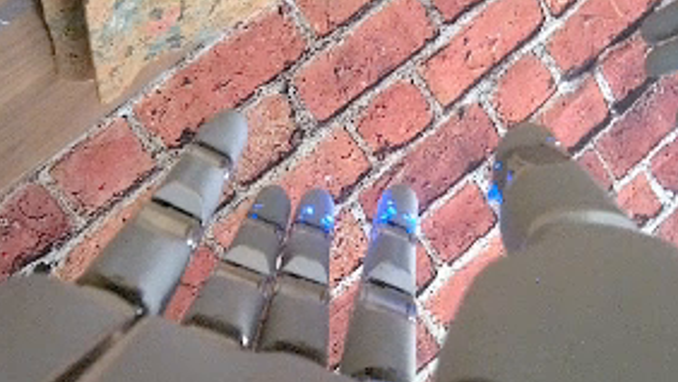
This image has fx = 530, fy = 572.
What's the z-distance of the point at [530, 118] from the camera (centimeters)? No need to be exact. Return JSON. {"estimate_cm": 64}
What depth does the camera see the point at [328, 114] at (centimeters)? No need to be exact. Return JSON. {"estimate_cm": 58}
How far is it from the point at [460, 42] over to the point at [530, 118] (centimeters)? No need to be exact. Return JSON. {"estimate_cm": 12}
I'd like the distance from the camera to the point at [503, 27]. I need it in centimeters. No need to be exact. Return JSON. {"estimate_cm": 64}
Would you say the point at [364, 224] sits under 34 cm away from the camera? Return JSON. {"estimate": false}
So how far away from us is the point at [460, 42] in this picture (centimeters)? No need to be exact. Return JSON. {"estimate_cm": 62}
